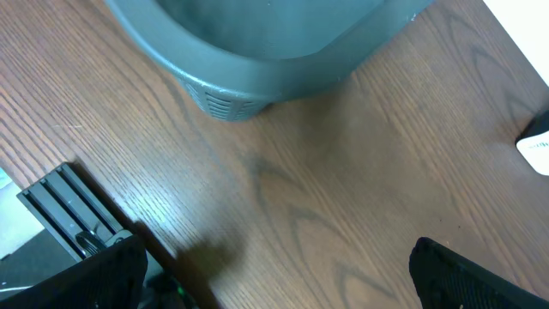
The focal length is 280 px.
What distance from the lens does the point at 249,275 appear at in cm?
38.2

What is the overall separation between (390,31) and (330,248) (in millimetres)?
329

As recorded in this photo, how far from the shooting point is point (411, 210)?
449 mm

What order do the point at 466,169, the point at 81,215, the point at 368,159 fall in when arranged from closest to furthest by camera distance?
the point at 81,215
the point at 368,159
the point at 466,169

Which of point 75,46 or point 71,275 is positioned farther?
point 75,46

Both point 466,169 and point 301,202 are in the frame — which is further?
point 466,169

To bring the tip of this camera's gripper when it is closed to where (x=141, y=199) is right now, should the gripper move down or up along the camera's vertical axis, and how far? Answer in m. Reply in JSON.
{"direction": "down", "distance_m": 0.025}

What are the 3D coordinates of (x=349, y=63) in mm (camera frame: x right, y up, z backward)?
(40, 50, -151)

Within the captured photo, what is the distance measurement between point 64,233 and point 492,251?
645 millimetres

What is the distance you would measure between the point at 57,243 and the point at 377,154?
1.487 feet

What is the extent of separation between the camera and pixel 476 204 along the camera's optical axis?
18.83 inches

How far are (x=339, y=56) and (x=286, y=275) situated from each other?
1.083 ft

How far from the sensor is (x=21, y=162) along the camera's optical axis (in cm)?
33.9

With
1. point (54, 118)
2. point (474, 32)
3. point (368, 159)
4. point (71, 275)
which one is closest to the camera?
point (71, 275)

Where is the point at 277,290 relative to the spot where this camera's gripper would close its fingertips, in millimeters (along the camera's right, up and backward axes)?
(2, -156, -292)

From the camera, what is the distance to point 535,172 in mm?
517

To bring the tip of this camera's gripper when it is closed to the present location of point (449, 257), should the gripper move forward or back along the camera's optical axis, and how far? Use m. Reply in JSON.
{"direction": "back", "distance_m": 0.019}

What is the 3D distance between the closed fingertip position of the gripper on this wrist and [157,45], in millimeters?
106

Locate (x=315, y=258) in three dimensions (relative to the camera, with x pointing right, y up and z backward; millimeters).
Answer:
(56, -151, -405)

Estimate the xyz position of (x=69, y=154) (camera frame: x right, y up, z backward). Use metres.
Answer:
(-0.264, 0.000, -0.352)

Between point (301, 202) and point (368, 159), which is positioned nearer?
point (301, 202)

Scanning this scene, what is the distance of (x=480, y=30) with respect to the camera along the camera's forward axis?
532 millimetres

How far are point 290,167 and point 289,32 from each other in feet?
0.61

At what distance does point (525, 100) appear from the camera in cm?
53.4

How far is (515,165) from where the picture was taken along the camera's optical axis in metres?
0.51

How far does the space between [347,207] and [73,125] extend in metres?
0.40

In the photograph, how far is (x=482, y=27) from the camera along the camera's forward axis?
1.751 ft
